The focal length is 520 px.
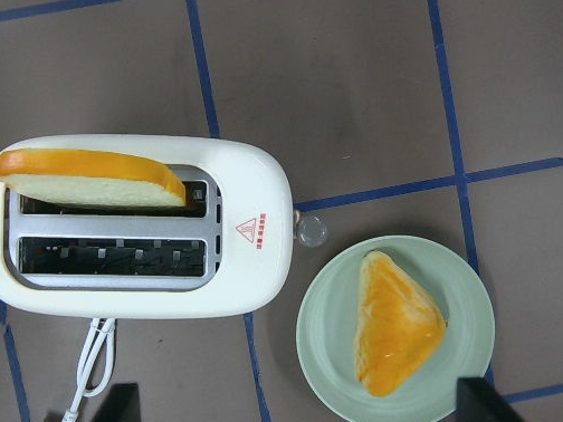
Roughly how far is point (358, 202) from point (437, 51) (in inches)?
6.72

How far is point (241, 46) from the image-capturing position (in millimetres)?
512

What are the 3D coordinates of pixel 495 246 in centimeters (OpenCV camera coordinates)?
(22.0, 3.6, 54.8)

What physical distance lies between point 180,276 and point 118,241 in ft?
0.17

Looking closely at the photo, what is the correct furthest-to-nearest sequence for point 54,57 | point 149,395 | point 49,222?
1. point 149,395
2. point 54,57
3. point 49,222

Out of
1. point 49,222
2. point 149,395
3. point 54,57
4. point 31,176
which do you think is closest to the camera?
point 31,176

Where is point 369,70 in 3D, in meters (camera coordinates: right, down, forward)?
(0.088, -0.141, 0.524)

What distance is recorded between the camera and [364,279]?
0.51m

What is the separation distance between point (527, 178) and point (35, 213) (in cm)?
46.6

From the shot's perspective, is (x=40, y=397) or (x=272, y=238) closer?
(x=272, y=238)

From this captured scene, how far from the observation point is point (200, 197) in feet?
1.21

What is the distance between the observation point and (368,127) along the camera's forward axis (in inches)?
20.81

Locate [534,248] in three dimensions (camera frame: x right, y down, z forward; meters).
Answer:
(0.261, 0.039, 0.551)

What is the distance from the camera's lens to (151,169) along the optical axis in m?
0.29

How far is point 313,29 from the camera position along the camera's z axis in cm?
51.6

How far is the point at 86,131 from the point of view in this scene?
50.8 centimetres

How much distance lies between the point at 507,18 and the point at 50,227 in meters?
0.47

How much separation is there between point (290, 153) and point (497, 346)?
29.6cm

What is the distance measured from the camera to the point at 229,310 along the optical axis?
366 millimetres

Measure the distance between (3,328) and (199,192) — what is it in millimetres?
303

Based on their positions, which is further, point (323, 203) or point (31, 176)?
point (323, 203)

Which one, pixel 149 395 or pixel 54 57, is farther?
pixel 149 395

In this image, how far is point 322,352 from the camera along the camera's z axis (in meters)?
0.54
